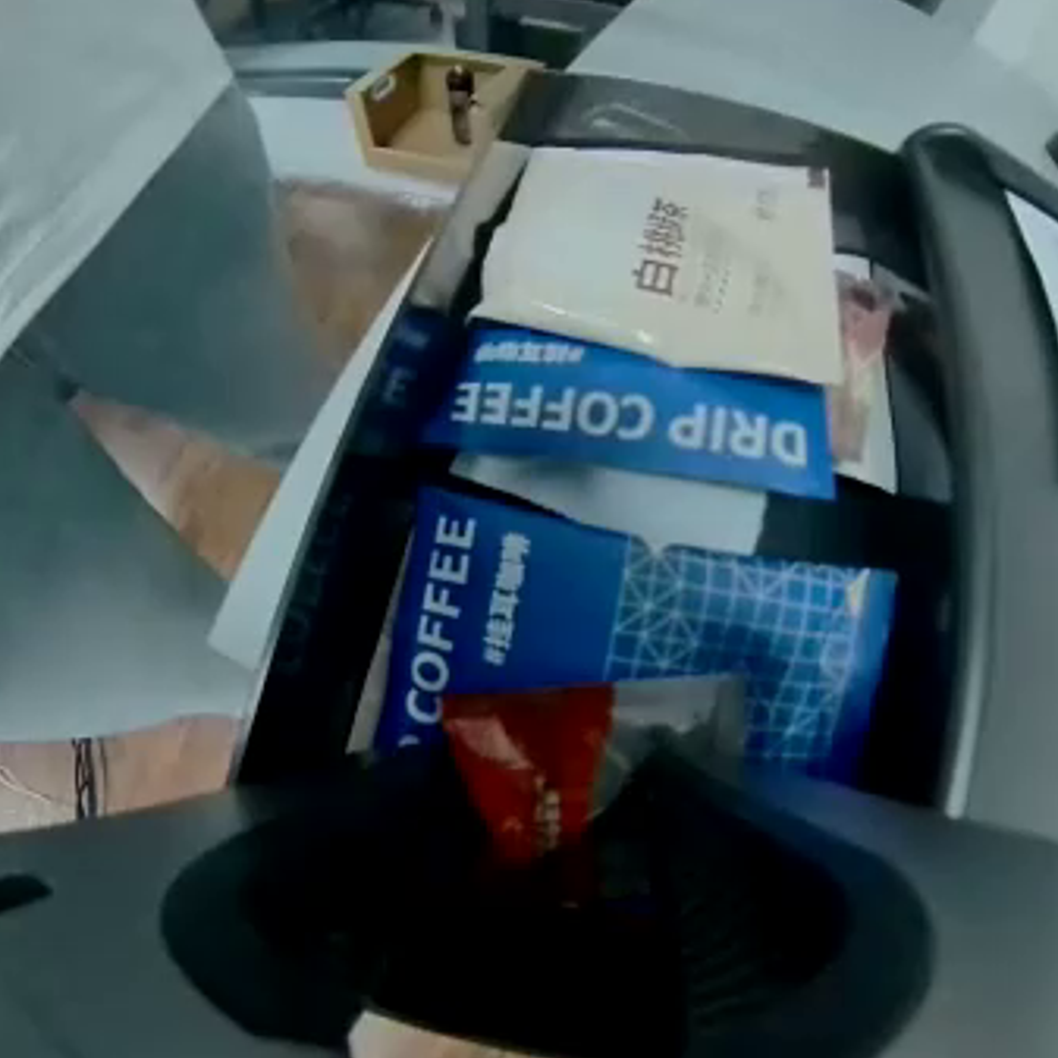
What is the true length of the blue drip coffee packet located at (x=642, y=415), not its size in pixels?
Answer:
Roughly 10 centimeters.
The small red packet located at (x=532, y=761) or the white packet located at (x=657, y=265): which one is nearer the camera?
Answer:
The small red packet.
Estimate depth: the blue drip coffee packet located at (x=642, y=415).
Answer:
Roughly 11 centimeters.
